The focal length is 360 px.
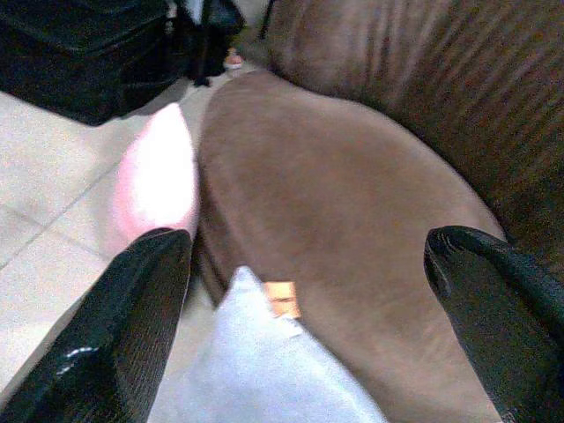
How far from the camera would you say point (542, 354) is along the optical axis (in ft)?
0.204

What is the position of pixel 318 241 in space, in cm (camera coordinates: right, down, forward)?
(5.4, 4.5, 50.7)

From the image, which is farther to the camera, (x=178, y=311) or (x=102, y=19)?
(x=102, y=19)

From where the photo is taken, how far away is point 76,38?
876mm

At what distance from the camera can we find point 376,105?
32.69 inches

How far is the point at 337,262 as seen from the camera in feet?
1.630

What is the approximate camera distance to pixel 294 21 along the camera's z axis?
696mm

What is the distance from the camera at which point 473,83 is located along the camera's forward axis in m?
0.707

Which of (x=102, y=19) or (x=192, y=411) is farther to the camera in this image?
(x=102, y=19)

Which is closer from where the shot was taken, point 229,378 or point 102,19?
point 229,378

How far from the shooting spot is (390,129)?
2.556ft

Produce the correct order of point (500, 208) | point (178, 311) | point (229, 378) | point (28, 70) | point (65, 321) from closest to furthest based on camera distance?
point (65, 321), point (178, 311), point (229, 378), point (500, 208), point (28, 70)

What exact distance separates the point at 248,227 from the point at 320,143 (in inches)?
8.20

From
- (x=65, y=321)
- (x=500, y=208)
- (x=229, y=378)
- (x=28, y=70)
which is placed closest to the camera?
(x=65, y=321)

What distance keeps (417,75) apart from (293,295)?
56.8 centimetres

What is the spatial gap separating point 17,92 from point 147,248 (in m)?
1.209

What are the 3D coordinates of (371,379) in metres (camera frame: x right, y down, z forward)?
(0.121, 0.225, 0.471)

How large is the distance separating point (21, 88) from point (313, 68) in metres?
0.821

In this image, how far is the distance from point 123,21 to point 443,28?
82.6 cm

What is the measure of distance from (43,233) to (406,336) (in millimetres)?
790

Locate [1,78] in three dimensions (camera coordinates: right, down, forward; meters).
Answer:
(-0.767, -0.363, 0.972)

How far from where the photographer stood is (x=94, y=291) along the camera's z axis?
6.5 cm

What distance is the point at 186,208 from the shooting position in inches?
21.10
